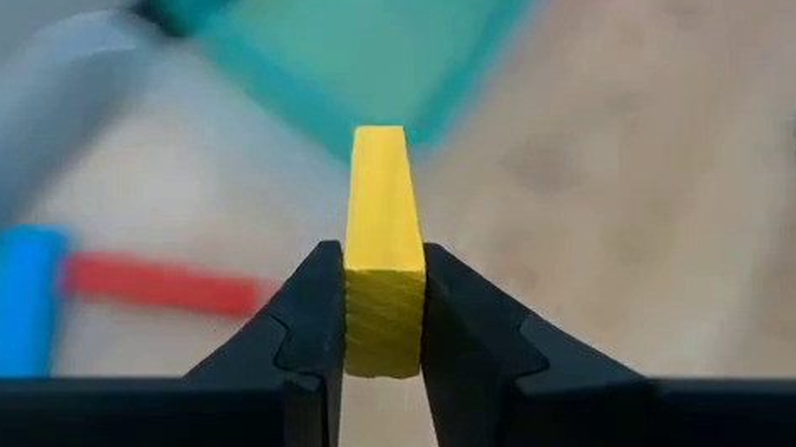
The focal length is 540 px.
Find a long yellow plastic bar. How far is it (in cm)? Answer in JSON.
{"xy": [383, 248], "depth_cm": 9.5}
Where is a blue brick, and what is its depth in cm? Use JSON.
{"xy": [14, 315], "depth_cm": 20.2}
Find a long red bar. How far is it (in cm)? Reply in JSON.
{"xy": [158, 283], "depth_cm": 22.4}
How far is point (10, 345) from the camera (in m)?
0.199
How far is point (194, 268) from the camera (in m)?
0.232
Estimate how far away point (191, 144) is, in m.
0.246
